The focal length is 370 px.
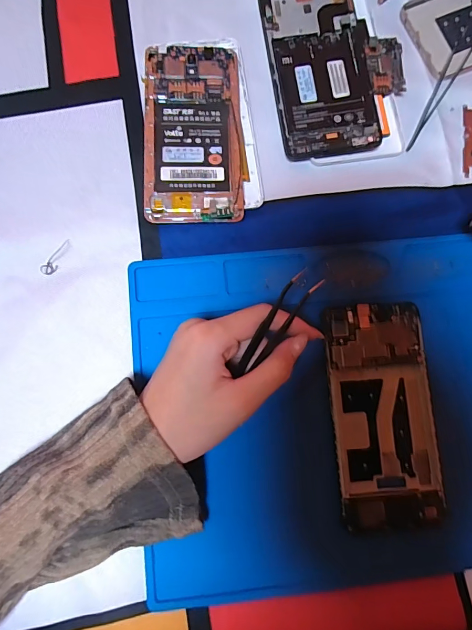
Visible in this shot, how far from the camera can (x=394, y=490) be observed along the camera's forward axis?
251mm

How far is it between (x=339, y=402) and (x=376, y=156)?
19.0cm

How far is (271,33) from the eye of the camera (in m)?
0.290

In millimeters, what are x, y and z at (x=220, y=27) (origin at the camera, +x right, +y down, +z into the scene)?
(-13, -235, 300)

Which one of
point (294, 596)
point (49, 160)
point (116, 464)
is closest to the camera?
point (116, 464)

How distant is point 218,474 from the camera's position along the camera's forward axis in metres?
0.255

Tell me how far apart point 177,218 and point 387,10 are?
25.5cm

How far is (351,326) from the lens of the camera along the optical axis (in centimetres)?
26.4

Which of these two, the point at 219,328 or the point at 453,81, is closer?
the point at 219,328

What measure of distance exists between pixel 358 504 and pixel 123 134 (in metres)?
0.315

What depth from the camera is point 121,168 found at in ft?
0.921

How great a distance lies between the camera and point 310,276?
10.76 inches

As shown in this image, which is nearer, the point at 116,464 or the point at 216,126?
the point at 116,464

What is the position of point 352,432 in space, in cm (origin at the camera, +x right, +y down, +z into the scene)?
(8.0, 8.1, 25.7)

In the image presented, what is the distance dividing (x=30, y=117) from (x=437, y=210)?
1.064ft

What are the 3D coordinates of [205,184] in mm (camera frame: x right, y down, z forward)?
(-22, -96, 270)

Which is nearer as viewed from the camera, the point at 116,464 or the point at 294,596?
the point at 116,464

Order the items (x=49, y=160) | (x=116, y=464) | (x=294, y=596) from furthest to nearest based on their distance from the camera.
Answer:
(x=49, y=160)
(x=294, y=596)
(x=116, y=464)

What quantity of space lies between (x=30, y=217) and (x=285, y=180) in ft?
0.631

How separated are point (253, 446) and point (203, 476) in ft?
0.130

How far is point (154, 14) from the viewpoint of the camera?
300 millimetres

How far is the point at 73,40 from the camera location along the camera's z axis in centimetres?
29.3

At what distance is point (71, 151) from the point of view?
0.284 metres
